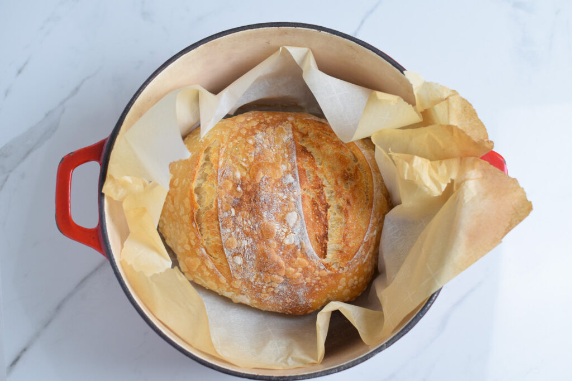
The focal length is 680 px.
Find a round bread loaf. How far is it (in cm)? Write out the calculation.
Position in the image: (276, 212)
Edge pixels: (167, 193), (380, 231)
Size in pixels = √((380 - 167)² + (231 - 193)²) = 216 px
Real size ≈ 17.9 cm
Distance = focal length × real size / size in pixels = 680 × 17.9 / 216 = 56.4 cm
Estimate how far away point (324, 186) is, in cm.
56.7
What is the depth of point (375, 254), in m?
0.59
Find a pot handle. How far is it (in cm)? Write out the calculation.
Position in the image: (66, 194)
Edge pixels: (76, 150), (76, 240)
Size in pixels = 240 - 150 = 90 px
Real size ≈ 7.1 cm
Distance = focal length × real size / size in pixels = 680 × 7.1 / 90 = 53.6 cm
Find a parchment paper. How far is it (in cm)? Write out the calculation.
Position in the image: (409, 237)
Edge pixels: (123, 243), (515, 181)
Size in pixels = √((515 - 123)² + (243 - 181)²) = 397 px
Real size ≈ 31.3 cm
Distance = focal length × real size / size in pixels = 680 × 31.3 / 397 = 53.6 cm
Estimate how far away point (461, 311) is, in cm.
65.2
